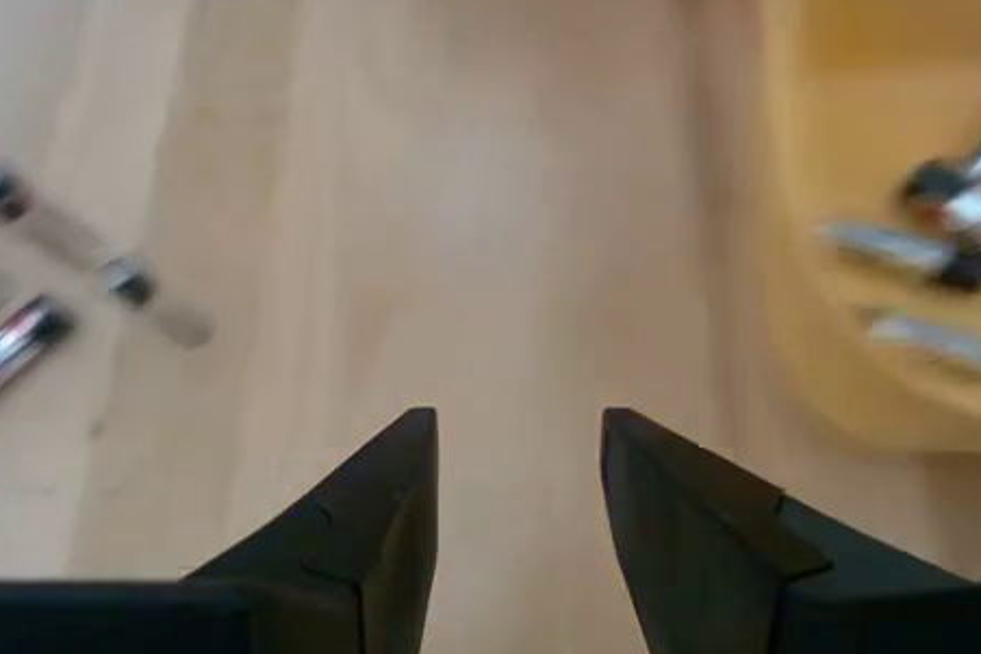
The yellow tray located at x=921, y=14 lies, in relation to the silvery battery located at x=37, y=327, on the right side of it in the image.
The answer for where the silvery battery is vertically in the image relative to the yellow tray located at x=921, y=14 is down.
